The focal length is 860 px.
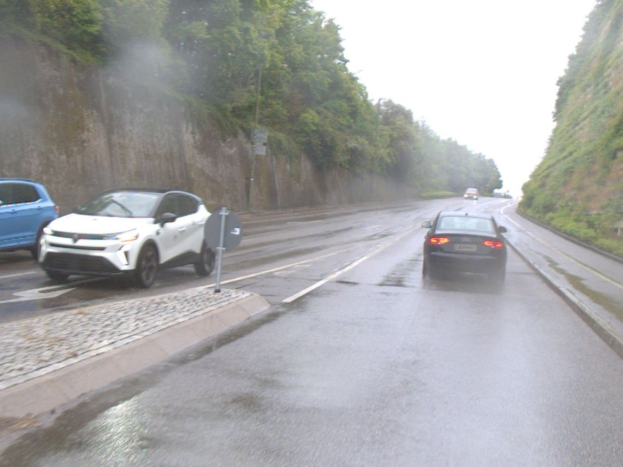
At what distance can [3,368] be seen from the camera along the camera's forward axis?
651 cm

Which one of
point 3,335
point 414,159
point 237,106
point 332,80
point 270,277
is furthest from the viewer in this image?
point 414,159

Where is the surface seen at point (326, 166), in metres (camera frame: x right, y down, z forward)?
(0.98, -4.14, 56.00)

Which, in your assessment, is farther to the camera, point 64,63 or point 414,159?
point 414,159

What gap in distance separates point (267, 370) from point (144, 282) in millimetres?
6542

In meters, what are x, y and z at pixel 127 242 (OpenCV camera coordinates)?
(-2.93, 0.14, 13.64)

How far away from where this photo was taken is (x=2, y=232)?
1585cm

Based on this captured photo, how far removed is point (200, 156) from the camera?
3507cm

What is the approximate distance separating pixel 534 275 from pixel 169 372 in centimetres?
1343

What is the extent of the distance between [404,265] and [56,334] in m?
12.4

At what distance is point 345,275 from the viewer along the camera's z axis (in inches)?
677

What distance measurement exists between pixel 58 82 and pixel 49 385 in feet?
66.9

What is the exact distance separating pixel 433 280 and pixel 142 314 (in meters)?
9.06

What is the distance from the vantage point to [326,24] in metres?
55.6

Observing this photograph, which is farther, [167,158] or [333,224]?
[333,224]

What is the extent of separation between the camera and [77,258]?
13.6 metres

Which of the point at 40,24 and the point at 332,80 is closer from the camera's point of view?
the point at 40,24

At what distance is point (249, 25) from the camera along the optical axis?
36.8 metres

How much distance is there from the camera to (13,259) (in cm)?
1685

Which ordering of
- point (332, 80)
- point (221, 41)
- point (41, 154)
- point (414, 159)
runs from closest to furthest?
point (41, 154) < point (221, 41) < point (332, 80) < point (414, 159)

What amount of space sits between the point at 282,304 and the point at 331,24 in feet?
157

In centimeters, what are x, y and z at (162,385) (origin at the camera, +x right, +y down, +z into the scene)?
(-126, 123, 727)

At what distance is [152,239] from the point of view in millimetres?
13948
